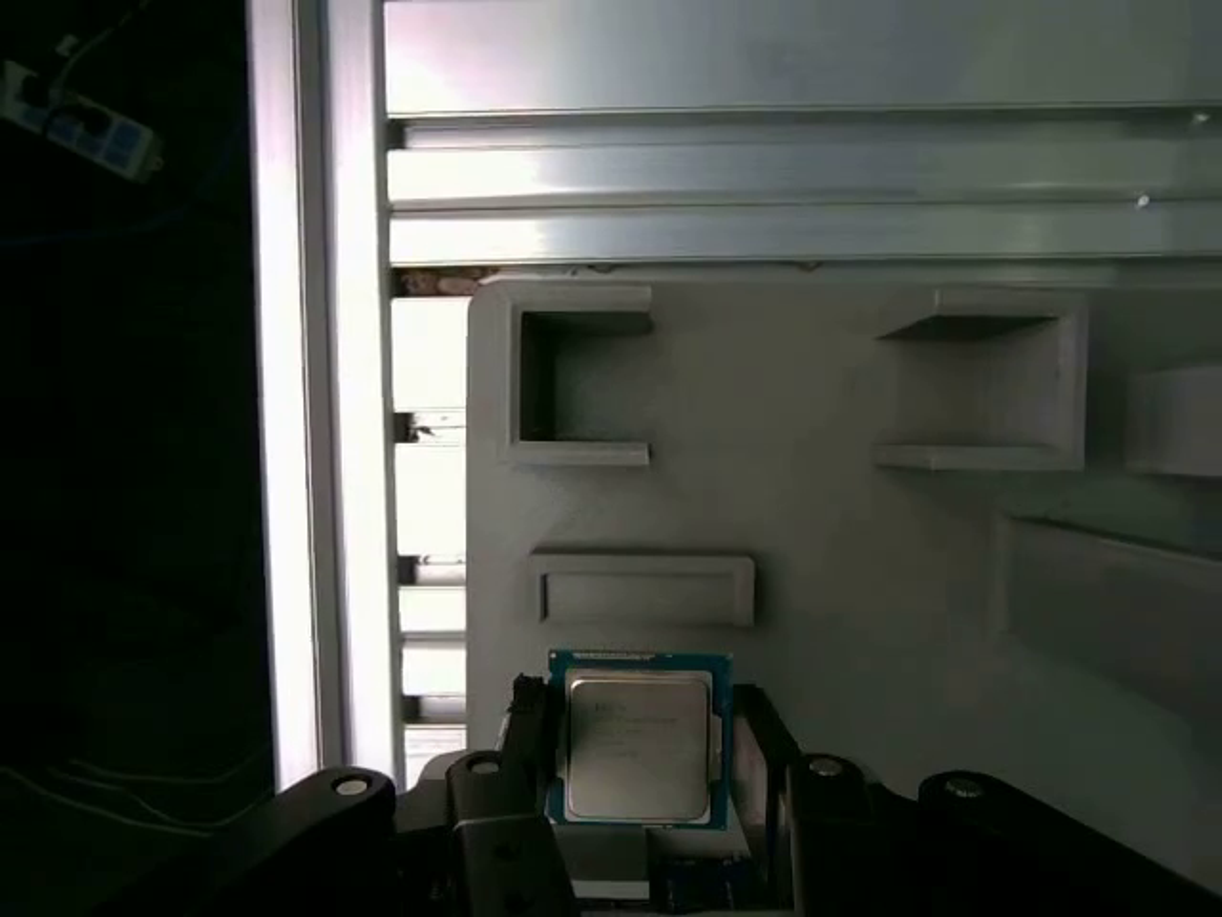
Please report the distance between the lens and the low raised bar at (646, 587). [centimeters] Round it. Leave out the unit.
19

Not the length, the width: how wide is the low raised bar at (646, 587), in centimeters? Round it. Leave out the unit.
2

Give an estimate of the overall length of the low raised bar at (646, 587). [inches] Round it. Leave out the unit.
2

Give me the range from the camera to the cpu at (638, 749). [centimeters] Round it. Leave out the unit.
15

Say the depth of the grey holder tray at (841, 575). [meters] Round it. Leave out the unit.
0.20

